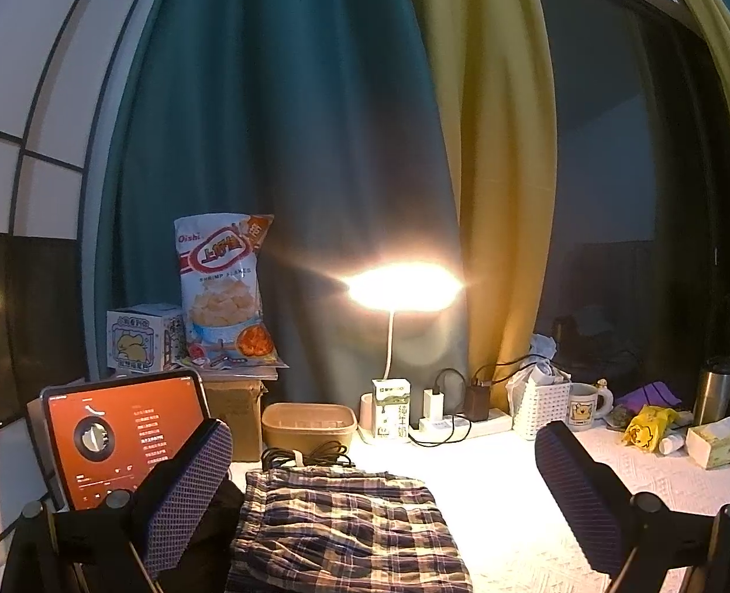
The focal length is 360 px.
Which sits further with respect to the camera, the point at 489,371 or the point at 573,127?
the point at 573,127

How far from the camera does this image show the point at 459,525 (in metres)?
0.39

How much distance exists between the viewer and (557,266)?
90.3cm

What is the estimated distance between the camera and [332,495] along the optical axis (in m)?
0.37

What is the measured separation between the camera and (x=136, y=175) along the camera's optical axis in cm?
55.7

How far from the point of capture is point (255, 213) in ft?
2.17

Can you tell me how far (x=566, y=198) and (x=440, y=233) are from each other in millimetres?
594

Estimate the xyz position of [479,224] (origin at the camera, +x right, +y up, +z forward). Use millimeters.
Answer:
(215, 138, 650)

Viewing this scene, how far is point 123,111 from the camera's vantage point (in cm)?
44.5

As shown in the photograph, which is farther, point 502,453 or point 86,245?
point 502,453

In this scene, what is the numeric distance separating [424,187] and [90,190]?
0.57 meters

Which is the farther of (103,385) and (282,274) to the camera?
(282,274)

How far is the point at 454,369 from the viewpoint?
67.5cm

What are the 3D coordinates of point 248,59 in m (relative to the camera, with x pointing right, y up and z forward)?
(-0.237, 0.477, 0.582)

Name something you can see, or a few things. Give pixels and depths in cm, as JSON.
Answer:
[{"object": "white textured tablecloth", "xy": [533, 565], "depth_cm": 30.0}, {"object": "lit desk lamp", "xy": [400, 288], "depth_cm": 57.6}, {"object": "tablet", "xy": [123, 436], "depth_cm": 36.5}, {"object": "plaid pants", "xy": [345, 554], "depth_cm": 28.6}]

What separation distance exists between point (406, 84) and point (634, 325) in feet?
3.21

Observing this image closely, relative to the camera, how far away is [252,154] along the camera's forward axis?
637mm

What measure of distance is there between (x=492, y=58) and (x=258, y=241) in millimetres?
587
